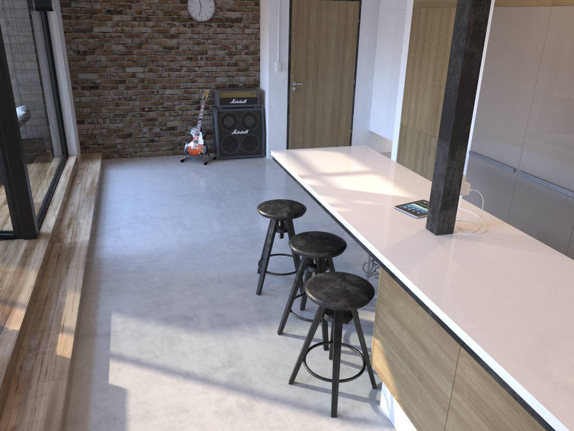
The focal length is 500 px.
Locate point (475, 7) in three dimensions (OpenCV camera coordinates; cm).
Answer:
(78, -89, 206)

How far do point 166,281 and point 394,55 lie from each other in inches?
173

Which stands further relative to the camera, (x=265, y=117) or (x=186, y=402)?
(x=265, y=117)

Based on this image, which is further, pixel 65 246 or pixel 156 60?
pixel 156 60

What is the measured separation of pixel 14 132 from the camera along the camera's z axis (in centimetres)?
365

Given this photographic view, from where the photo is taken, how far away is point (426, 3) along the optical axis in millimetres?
4760

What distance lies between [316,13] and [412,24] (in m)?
1.88

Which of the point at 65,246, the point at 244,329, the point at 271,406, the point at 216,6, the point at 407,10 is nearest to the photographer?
the point at 271,406

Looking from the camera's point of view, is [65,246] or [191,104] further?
[191,104]

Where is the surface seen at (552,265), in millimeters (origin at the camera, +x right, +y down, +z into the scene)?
(1168, 184, 2182)

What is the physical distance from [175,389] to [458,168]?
1868mm

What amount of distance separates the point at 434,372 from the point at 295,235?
1.38 m

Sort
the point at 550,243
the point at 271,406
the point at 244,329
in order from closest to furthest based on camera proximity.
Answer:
the point at 271,406 < the point at 244,329 < the point at 550,243

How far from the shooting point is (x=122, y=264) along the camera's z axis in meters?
4.04

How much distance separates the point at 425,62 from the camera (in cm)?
487

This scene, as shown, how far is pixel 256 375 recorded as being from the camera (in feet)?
9.29

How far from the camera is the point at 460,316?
1791 mm

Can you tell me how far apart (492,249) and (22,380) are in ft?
8.08

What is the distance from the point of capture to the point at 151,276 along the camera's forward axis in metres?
3.87

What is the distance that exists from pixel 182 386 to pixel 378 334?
1.13 meters

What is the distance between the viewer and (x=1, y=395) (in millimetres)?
2419

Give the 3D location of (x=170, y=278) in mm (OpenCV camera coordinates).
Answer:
(-905, 425, 3849)

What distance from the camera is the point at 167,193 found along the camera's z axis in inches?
223
